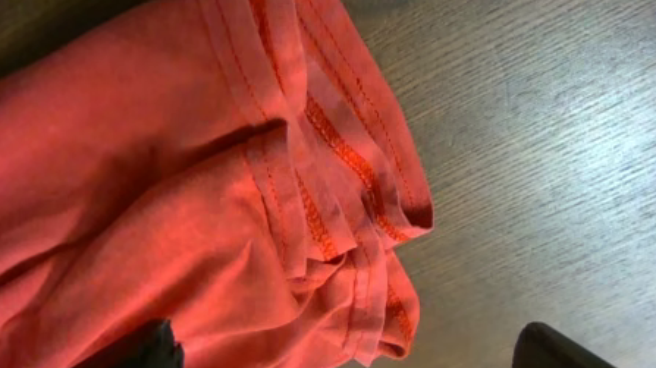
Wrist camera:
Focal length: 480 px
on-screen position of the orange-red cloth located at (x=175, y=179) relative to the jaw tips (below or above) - Above
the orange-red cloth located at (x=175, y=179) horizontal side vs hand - Left
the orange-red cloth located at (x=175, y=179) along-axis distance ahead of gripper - 0.069 m
